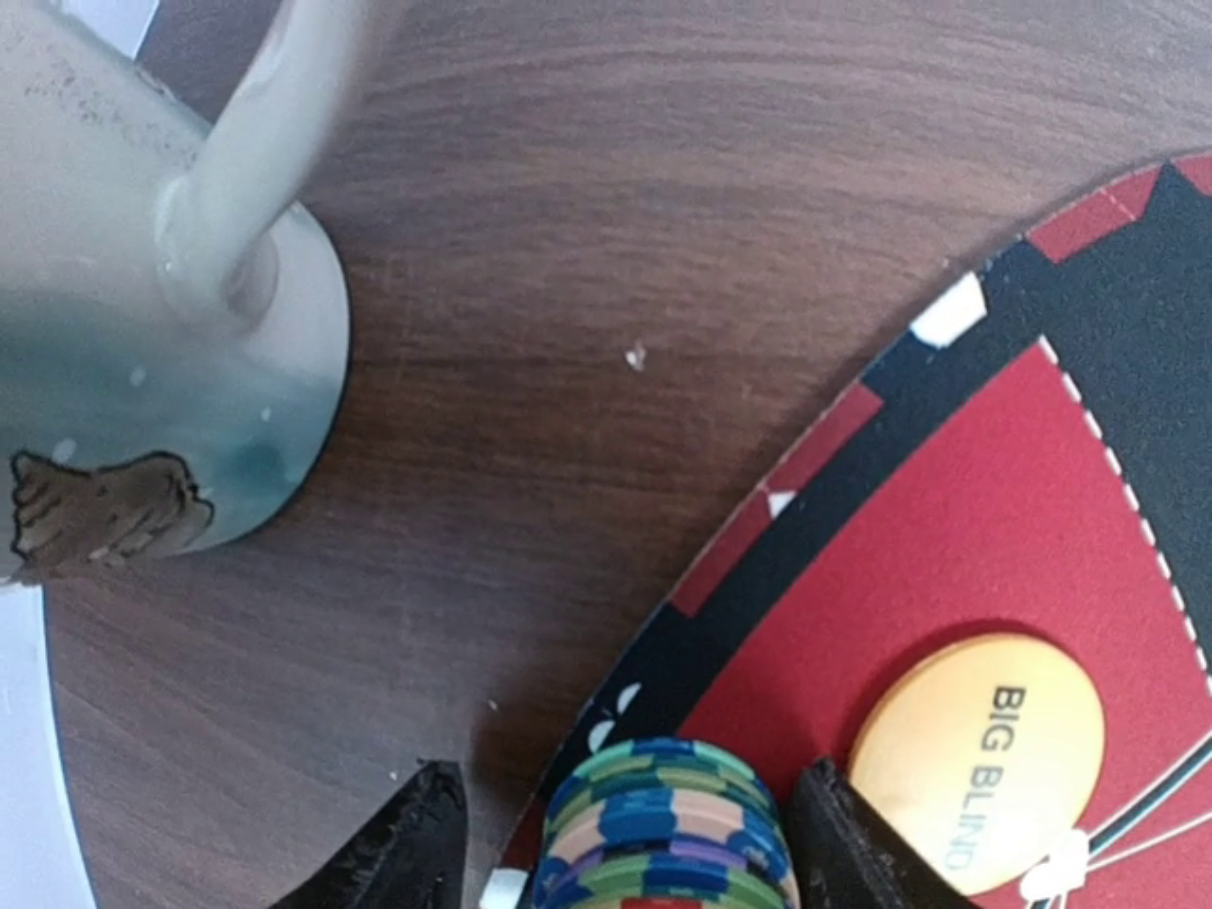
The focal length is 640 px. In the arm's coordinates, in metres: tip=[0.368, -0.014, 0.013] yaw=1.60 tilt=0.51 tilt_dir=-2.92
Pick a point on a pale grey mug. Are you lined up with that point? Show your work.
Pale grey mug: pixel (169, 360)
Spot straight below the gripper: (629, 799)
Error right in the picture: about -0.048 m
Error up in the picture: about 0.063 m
Picture right, in the arm's axes = (cos(yaw), sin(yaw)) = (cos(1.60), sin(1.60)) = (-0.029, 1.000)
Picture up, in the arm's axes = (-sin(yaw), cos(yaw)) = (-1.000, -0.029)
Move = error right * picture right + error up * picture up = -0.048 * (-0.029, 1.000) + 0.063 * (-1.000, -0.029) = (-0.062, -0.050) m
New position = tip + move = (0.368, -0.014) + (-0.062, -0.050) = (0.306, -0.064) m
Distance to move = sqrt((-0.062)^2 + (-0.050)^2) = 0.080 m
Lined up (within 0.02 m)? 0.080 >= 0.02, so no
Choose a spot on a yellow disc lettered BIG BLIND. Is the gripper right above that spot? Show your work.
Yellow disc lettered BIG BLIND: pixel (976, 756)
Spot straight below the gripper: (629, 799)
Error right in the picture: about 0.058 m
Error up in the picture: about 0.004 m
Picture right, in the arm's axes = (cos(yaw), sin(yaw)) = (cos(1.60), sin(1.60)) = (-0.029, 1.000)
Picture up, in the arm's axes = (-sin(yaw), cos(yaw)) = (-1.000, -0.029)
Move = error right * picture right + error up * picture up = 0.058 * (-0.029, 1.000) + 0.004 * (-1.000, -0.029) = (-0.006, 0.058) m
New position = tip + move = (0.368, -0.014) + (-0.006, 0.058) = (0.362, 0.044) m
Distance to move = sqrt((-0.006)^2 + 0.058^2) = 0.058 m
Lined up (within 0.02 m)? 0.058 >= 0.02, so no
